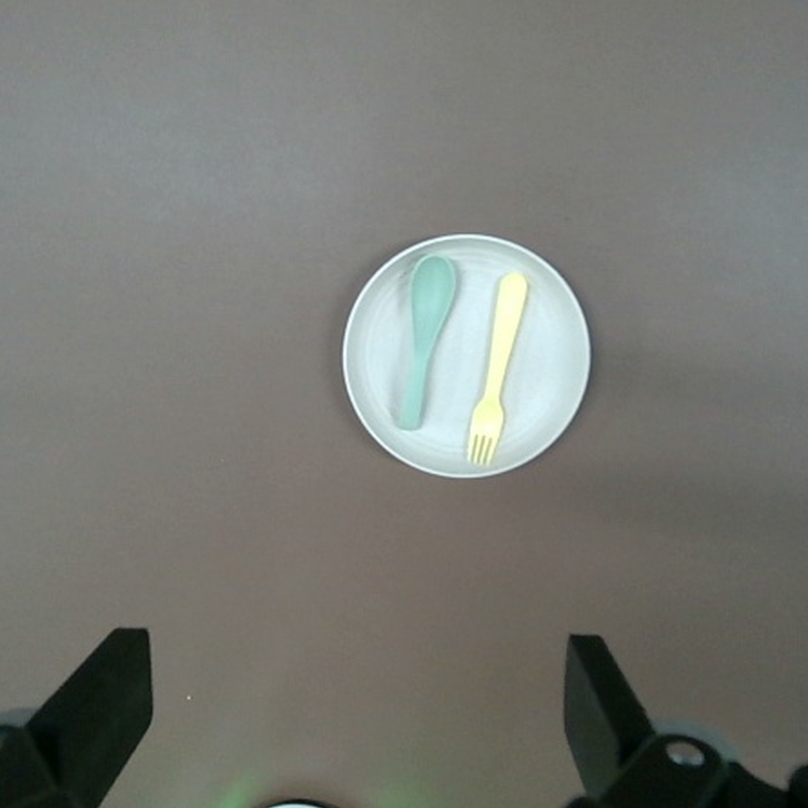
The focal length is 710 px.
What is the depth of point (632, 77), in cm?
54.6
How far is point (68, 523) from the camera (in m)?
0.646
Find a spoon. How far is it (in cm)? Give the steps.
Pixel: (431, 287)
Opposite edges: (420, 425), (435, 257)
Size in pixels = √((435 - 420)² + (425 - 257)²) = 169 px
Actual size ≈ 14.2 cm
Depth = focal length · actual size / size in pixels = 710 · 14.2 / 169 = 59.7 cm
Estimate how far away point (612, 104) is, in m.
0.551
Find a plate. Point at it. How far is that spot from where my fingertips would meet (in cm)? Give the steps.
Where the fingertips would meet: at (359, 675), depth ≈ 16.4 cm
Plate: at (545, 387), depth ≈ 59.5 cm
Ahead = object depth - fingertip depth = 59.5 - 16.4 = 43.1 cm
Right of the fingertips ≈ 13.0 cm
Down from the fingertips ≈ -8.0 cm
Straight-line distance = √(ahead² + right² + down²) = √(43.1² + 13.0² + (-8.0)²) = 45.7 cm
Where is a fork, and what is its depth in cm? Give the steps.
Pixel: (489, 414)
Opposite edges: (478, 464), (517, 272)
Size in pixels = √((517 - 478)² + (464 - 272)²) = 196 px
Actual size ≈ 16.5 cm
Depth = focal length · actual size / size in pixels = 710 · 16.5 / 196 = 59.8 cm
